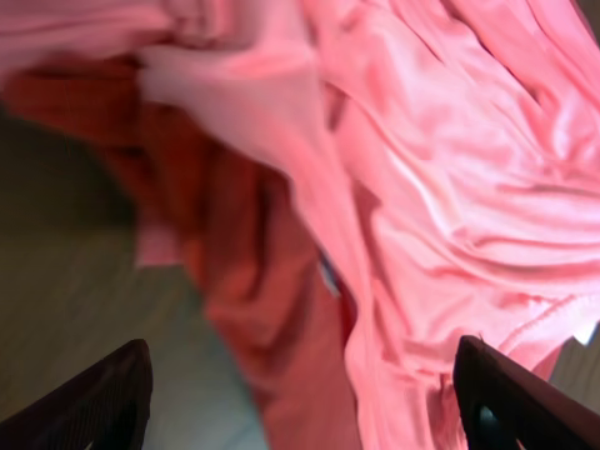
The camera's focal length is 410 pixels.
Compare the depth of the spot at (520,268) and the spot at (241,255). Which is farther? The spot at (520,268).
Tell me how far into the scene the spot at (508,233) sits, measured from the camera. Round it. 22 centimeters.
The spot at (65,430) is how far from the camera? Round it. 6 centimeters.
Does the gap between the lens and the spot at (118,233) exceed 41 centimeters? No.
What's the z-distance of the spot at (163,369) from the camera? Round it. 20 centimeters.
